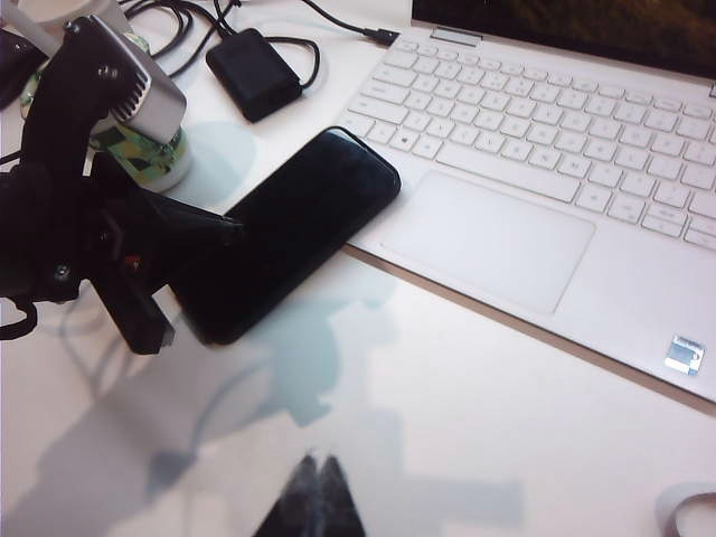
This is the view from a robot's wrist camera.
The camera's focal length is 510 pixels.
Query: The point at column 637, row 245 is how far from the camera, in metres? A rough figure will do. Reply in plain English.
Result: Approximately 0.29 m.
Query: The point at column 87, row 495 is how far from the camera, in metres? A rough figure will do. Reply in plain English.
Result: Approximately 0.29 m.
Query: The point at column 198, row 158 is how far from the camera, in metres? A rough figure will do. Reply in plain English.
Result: Approximately 0.42 m.
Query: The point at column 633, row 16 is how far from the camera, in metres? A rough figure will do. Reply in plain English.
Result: Approximately 0.34 m.
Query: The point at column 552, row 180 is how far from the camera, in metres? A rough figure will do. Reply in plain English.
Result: Approximately 0.33 m.
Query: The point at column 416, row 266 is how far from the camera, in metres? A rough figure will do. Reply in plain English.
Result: Approximately 0.32 m.
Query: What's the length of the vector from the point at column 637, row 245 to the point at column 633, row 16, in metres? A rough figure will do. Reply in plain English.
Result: My estimate is 0.17 m.
